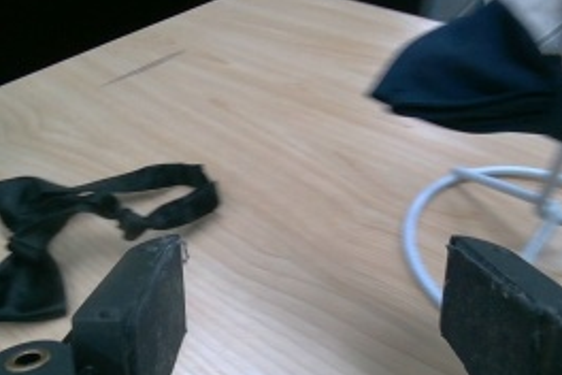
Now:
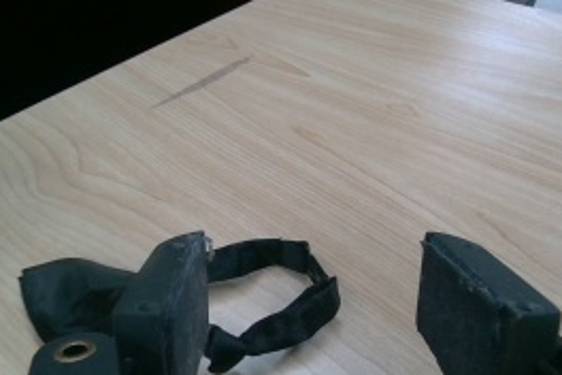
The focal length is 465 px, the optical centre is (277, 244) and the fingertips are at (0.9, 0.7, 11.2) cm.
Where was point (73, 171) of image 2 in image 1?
[34, 129]
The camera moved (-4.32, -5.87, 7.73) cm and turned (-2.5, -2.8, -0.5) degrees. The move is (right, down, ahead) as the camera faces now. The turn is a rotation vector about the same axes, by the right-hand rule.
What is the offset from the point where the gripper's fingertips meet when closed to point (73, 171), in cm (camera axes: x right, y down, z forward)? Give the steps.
In image 1: (34, 129)
Lens distortion: small
Without the rotation = (34, 129) rotated by (2.5, 2.8, 0.5) degrees = (61, 108)
Parallax in y = 108 - 171 = -63 px
Pixels from centre = 108 - 244 = -136 px
Depth = (focal length * move down - pixels from centre * move ahead) / parallax = (465 * (-5.87) - (-136) * 7.73) / (-63) = (-2729.55 - (-1051.28)) / (-63) = -1678.27 / (-63) = 26.6 cm
Right of the camera = (x - centre x) * depth / focal length = (73 - 277) * 26.6 / 465 = -11.7 cm
Down from the camera = (y - centre y) * depth / focal length = (171 - 244) * 26.6 / 465 = -4.2 cm
Offset = (right, down, depth) - fingertips = (-11.7, -4.2, 26.6) - (0.9, 0.7, 11.2) = (-12.6, -4.9, 15.4) cm
Is that point where the fingertips would close? no
